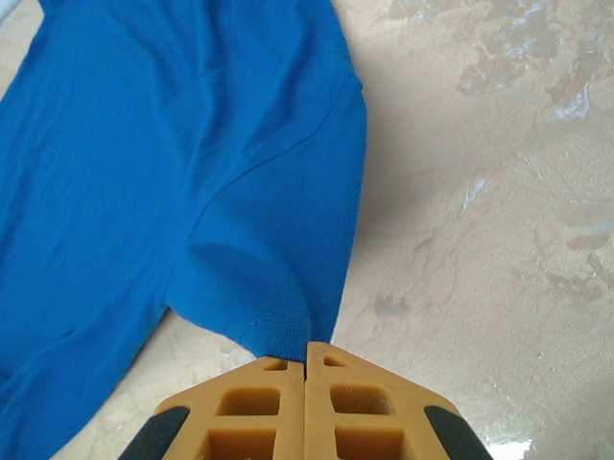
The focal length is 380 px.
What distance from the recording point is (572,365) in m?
0.202

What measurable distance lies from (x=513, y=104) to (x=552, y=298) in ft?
0.388

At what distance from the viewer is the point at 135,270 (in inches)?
14.09

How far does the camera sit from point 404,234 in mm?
252

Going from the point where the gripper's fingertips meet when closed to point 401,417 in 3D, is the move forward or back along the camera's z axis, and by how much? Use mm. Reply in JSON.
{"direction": "back", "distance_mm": 33}

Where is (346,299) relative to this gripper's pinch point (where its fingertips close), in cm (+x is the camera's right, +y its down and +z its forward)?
(2.9, 1.6, 17.0)

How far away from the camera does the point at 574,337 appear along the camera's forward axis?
0.203 metres

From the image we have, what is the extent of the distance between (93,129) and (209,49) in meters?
0.176

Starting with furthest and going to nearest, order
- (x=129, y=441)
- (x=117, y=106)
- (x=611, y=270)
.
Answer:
(x=117, y=106) → (x=129, y=441) → (x=611, y=270)

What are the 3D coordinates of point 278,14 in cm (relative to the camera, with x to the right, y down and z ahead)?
(-2.2, -17.8, 31.4)

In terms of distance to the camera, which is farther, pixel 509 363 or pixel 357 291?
pixel 357 291

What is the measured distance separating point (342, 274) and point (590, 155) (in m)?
0.161

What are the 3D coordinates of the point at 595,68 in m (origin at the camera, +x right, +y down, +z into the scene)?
(0.167, -0.092, 0.215)

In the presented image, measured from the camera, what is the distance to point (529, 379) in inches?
8.27

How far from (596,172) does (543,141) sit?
0.105ft

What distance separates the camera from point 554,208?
21.5 centimetres

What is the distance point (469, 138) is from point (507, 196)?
44mm

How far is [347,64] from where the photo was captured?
0.916ft

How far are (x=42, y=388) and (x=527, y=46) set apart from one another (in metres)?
0.513

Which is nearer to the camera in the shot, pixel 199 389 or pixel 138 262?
pixel 199 389

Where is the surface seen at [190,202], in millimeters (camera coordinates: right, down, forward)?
(-98, -21, 323)

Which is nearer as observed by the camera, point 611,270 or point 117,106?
point 611,270

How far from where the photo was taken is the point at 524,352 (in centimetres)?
21.3

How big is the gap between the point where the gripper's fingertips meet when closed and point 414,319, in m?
0.165

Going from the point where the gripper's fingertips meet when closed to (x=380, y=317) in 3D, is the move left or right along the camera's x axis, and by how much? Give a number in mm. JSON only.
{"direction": "right", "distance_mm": 50}

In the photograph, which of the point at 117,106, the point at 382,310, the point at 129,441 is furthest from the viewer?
the point at 117,106

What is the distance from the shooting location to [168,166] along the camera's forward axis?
352mm
